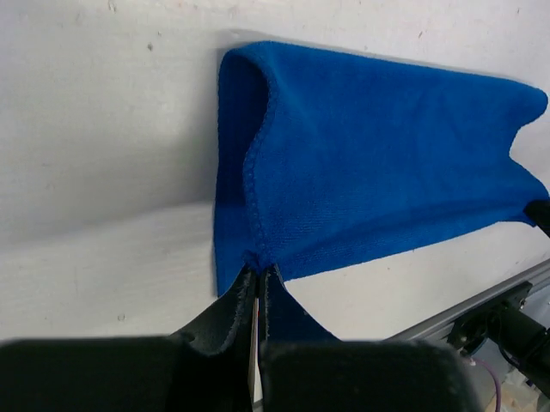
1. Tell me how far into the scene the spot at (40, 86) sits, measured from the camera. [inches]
4.9
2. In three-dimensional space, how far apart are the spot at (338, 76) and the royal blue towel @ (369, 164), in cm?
6.0
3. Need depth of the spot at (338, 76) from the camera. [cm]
17.7
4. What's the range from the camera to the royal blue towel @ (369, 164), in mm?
211
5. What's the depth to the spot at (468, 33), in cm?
22.8
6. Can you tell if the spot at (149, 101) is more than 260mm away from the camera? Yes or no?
no
